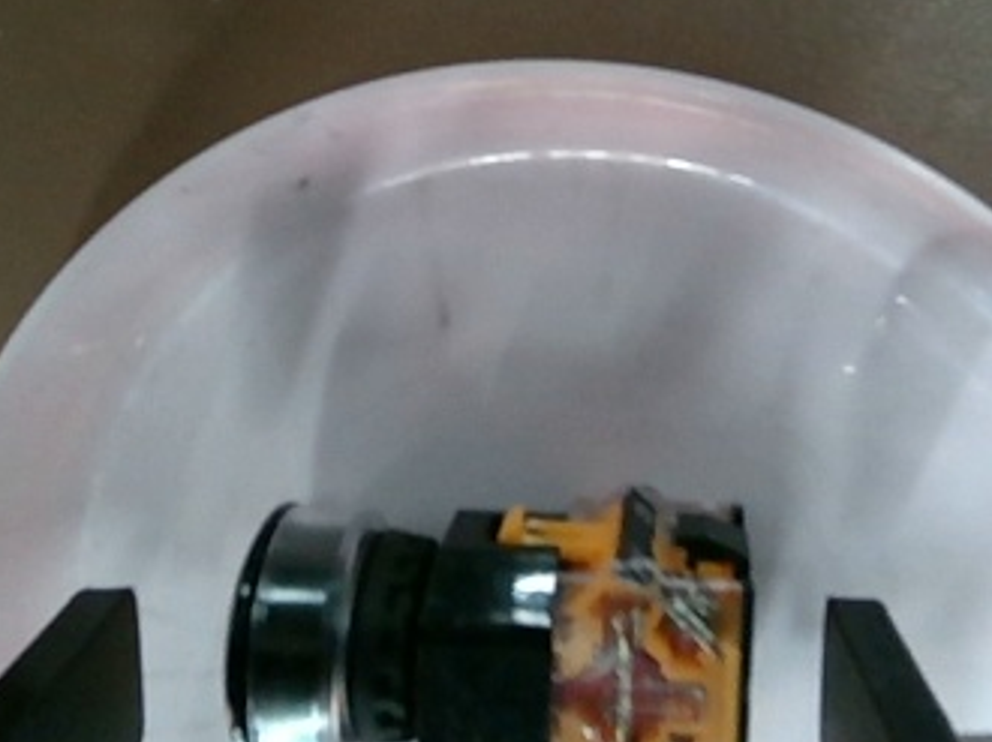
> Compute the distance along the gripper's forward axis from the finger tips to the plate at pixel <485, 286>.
0.008 metres.
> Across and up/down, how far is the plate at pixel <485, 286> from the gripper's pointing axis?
Left 0.001 metres / up 0.047 metres.
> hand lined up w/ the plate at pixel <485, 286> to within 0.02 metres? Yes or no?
No.
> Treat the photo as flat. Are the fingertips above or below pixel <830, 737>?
Above.
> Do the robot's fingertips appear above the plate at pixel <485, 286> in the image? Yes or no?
No.
